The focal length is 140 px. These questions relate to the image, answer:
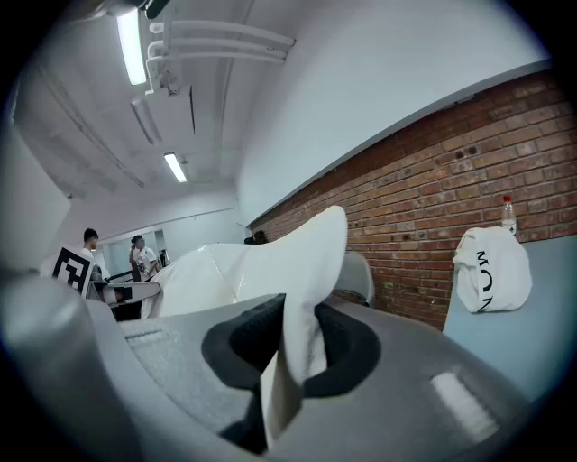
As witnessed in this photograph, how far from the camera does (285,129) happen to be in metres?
1.19

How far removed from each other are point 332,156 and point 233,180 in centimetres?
408.8

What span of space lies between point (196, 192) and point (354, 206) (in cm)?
434.4

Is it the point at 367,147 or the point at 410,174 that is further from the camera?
the point at 367,147

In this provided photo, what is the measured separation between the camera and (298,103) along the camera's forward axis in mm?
925

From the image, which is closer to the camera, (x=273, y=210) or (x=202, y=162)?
(x=273, y=210)

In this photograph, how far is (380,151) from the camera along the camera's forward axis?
26.28 inches

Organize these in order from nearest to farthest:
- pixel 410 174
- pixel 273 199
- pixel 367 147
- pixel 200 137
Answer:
pixel 410 174, pixel 367 147, pixel 273 199, pixel 200 137

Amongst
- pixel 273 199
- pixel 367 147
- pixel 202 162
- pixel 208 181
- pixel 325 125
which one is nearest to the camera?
pixel 367 147

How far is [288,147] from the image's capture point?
123.5 cm

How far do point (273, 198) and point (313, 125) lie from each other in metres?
1.07

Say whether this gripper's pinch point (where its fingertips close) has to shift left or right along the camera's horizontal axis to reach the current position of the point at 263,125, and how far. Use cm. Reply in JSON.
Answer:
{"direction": "left", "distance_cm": 35.7}

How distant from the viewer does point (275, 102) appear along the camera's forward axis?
1.20 metres

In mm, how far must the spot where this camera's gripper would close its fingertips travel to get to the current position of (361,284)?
873

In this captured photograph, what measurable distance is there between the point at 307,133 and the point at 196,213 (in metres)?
3.95

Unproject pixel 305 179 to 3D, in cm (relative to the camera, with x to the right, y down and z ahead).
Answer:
(12.5, -42.8, 114.2)

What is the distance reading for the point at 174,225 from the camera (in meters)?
3.25

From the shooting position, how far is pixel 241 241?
4169mm

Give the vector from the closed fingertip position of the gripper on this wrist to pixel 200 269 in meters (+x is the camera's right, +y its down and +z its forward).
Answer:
(-0.170, 0.028, 0.127)

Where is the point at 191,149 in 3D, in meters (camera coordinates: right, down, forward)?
(-2.072, -1.650, 2.243)

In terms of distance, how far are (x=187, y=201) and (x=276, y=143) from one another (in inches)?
140.24

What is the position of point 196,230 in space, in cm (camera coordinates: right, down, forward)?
(-276.3, 6.7, 355.9)

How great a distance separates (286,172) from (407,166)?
1.09 metres

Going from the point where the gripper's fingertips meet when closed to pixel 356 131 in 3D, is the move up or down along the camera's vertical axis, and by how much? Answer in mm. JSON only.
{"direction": "up", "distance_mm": 599}

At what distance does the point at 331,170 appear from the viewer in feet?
3.43

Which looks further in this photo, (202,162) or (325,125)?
(202,162)

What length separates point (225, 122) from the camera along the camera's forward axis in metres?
1.92
